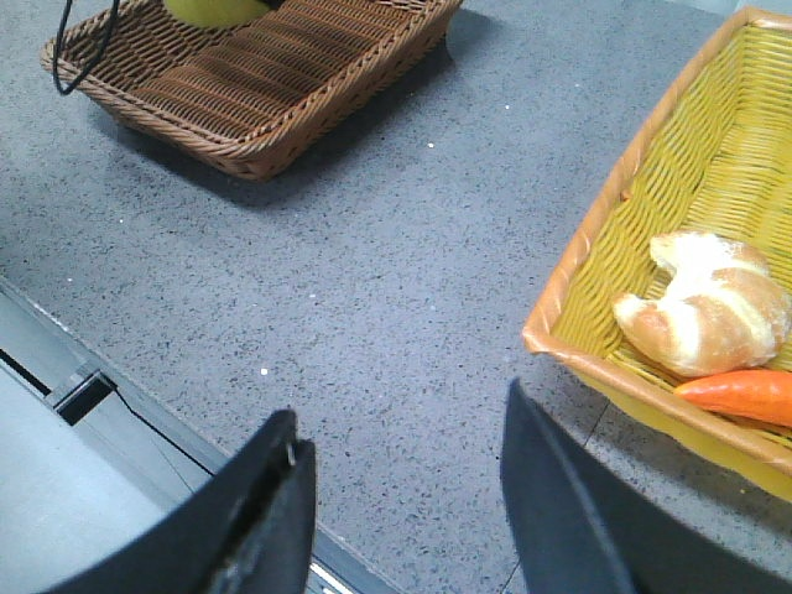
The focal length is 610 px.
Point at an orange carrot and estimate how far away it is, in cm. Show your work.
Position in the image: (743, 394)
Opposite edges: (731, 414), (741, 370)
Apparent size = sqrt((741 - 731)^2 + (414 - 370)^2) = 45 px
Real size ≈ 2.3 cm
Depth = focal length * real size / apparent size = 610 * 2.3 / 45 = 31.2 cm
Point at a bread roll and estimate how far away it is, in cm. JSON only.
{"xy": [705, 303], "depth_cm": 31.9}
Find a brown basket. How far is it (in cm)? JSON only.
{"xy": [274, 87], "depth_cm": 54.4}
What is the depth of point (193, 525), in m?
0.075
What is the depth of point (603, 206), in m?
0.357
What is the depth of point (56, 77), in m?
0.479
